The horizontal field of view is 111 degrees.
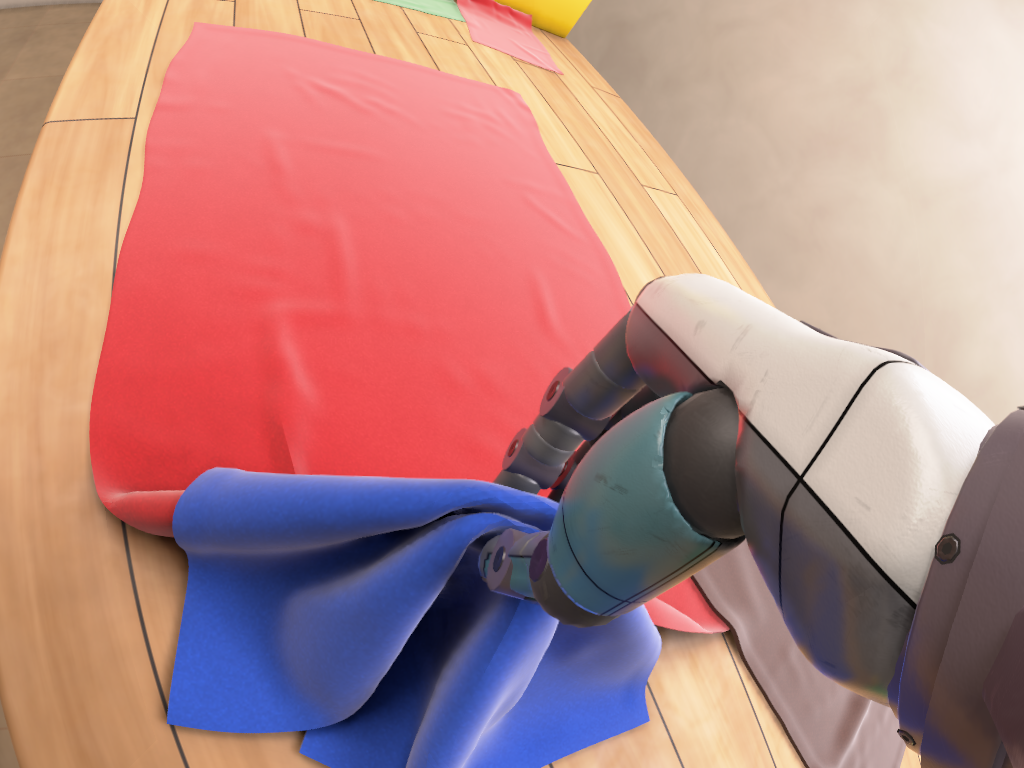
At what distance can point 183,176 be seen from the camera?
0.358 m

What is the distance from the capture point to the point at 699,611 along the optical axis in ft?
1.289

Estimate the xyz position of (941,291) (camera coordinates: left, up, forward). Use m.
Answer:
(-1.538, 0.331, 1.427)

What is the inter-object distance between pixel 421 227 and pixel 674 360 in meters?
0.394

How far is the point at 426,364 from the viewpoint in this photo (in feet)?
1.274

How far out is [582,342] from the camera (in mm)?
492

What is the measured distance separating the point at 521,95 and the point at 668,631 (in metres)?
0.762

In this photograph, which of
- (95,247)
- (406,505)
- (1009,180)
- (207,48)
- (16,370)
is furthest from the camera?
(1009,180)

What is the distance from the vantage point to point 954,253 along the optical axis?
1.364m

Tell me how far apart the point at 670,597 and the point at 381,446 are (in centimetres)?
25.5

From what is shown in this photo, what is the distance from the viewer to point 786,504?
71 mm

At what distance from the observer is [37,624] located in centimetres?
17.3

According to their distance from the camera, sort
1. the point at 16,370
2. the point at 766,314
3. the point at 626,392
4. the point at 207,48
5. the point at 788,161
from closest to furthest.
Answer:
1. the point at 766,314
2. the point at 626,392
3. the point at 16,370
4. the point at 207,48
5. the point at 788,161

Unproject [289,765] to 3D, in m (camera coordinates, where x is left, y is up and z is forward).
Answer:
(0.116, -0.199, 0.207)

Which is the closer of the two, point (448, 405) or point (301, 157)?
point (448, 405)

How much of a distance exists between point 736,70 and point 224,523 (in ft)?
8.396

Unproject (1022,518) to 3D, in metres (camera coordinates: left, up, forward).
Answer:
(-0.056, -0.015, 0.037)

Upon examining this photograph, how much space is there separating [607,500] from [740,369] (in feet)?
0.122

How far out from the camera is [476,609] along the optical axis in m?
0.242

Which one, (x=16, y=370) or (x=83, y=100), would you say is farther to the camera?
(x=83, y=100)

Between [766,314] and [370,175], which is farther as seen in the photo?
[370,175]

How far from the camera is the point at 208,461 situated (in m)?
0.271

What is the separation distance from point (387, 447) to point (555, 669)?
0.581ft
